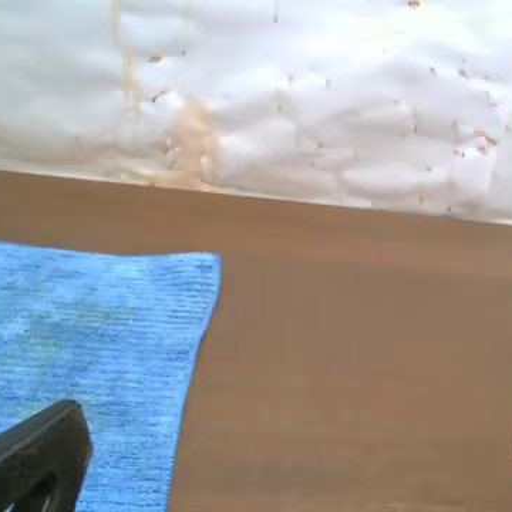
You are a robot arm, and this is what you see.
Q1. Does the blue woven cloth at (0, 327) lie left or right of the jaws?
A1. Left

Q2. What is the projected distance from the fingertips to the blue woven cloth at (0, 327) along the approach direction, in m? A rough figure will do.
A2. 0.20 m

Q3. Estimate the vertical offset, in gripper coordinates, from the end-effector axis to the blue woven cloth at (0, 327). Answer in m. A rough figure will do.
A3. 0.13 m down

